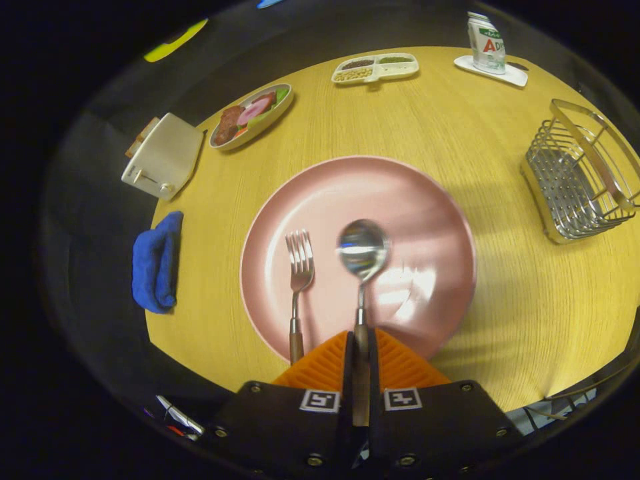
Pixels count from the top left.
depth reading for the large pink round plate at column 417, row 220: 15.7cm
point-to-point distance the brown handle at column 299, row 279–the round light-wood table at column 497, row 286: 16.5cm
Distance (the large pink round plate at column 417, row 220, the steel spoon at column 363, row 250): 5.1cm
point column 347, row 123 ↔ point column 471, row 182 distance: 17.7cm
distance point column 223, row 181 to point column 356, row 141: 22.4cm
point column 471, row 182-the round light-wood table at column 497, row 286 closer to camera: the round light-wood table at column 497, row 286
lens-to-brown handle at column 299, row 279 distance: 19.1cm
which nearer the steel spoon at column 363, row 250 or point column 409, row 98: the steel spoon at column 363, row 250
